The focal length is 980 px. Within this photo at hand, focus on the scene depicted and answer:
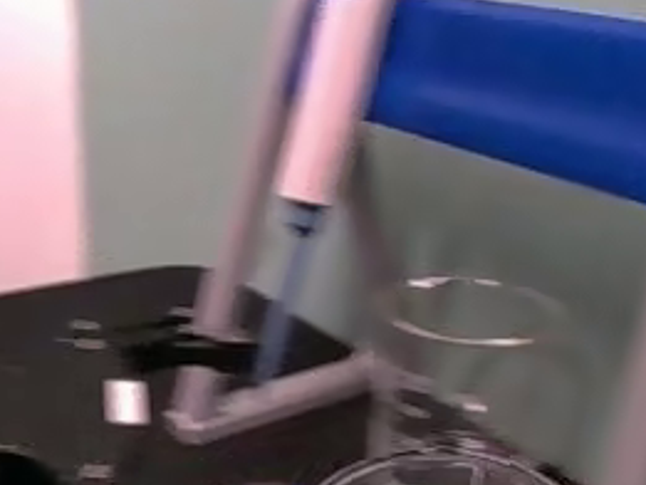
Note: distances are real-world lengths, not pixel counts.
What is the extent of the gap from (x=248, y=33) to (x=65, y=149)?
1.214 feet

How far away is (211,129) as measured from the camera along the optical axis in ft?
2.778

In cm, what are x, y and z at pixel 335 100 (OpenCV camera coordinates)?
(0.7, -7.0, 48.1)

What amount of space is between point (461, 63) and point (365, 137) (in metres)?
0.147

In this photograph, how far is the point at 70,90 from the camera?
1052 millimetres

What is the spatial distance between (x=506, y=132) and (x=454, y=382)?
0.133m

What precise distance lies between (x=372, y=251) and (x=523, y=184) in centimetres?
11.5

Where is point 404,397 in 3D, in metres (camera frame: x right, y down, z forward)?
(0.041, 0.076, 0.478)

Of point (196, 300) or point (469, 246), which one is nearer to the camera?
point (469, 246)

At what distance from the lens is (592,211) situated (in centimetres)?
52.2

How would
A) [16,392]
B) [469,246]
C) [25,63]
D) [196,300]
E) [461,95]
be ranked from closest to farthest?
[16,392] → [461,95] → [469,246] → [196,300] → [25,63]

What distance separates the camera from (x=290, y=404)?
61.6cm

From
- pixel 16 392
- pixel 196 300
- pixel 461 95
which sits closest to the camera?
pixel 16 392

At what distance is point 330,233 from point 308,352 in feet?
0.292

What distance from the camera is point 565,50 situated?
0.401m

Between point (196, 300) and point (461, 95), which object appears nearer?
point (461, 95)

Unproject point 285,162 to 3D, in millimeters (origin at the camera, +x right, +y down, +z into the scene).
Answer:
(-18, -41, 498)

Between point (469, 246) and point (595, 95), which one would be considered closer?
point (595, 95)

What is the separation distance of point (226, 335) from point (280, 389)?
23.1 cm

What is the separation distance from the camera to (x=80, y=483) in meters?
0.325

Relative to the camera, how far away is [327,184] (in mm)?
485

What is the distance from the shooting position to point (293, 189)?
48.6cm

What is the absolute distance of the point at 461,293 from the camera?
21.17 inches
